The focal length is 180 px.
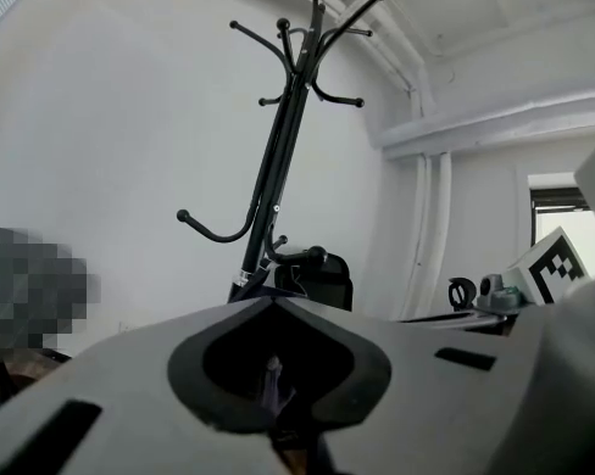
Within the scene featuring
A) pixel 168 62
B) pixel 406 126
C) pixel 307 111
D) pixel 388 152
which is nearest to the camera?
pixel 168 62

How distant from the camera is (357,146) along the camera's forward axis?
132.3 cm

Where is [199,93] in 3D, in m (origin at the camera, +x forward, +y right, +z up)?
(0.669, -0.483, 0.724)

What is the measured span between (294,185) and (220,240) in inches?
32.61

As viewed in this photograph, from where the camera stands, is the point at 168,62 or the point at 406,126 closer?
the point at 168,62

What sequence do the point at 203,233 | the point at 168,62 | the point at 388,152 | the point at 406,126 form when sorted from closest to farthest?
the point at 203,233 → the point at 168,62 → the point at 406,126 → the point at 388,152

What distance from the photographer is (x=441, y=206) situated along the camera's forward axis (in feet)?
3.961

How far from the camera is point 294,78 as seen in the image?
0.906ft

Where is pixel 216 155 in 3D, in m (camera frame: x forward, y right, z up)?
(0.778, -0.391, 0.397)

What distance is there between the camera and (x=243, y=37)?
2.345 feet

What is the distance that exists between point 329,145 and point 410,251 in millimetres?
990

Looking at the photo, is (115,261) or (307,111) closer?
(115,261)

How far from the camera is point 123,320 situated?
635 millimetres

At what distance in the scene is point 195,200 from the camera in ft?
2.497

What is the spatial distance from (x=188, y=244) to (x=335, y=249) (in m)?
0.932

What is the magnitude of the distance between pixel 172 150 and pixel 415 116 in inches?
74.83

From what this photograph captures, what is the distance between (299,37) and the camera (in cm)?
83.2

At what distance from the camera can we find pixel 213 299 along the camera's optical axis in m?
0.877

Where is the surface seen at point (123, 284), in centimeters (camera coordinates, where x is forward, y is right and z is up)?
(62.6, -77.4, -24.9)

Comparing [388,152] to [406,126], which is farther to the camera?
[388,152]

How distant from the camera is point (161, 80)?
21.71 inches

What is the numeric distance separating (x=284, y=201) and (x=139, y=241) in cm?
76.5

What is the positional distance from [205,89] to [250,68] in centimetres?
33.0
